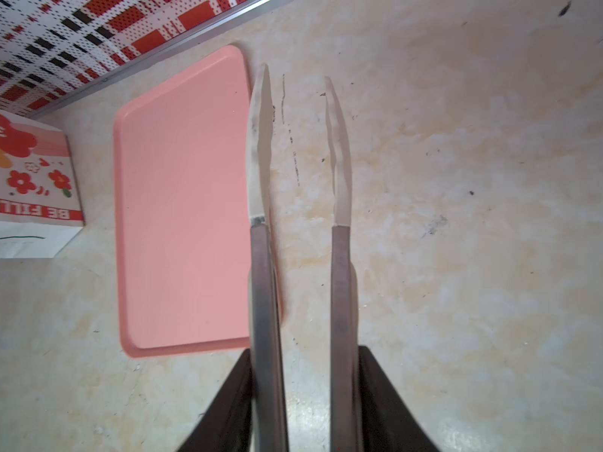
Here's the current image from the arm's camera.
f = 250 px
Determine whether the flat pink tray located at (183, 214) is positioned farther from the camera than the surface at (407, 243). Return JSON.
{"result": true}

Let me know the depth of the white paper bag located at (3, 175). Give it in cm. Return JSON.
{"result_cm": 37.8}

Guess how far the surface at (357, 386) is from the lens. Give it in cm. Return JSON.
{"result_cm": 7.3}

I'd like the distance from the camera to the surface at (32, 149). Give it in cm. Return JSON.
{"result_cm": 43.3}

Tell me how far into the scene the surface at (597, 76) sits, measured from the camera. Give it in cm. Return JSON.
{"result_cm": 21.2}

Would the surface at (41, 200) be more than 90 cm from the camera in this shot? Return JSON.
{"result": false}

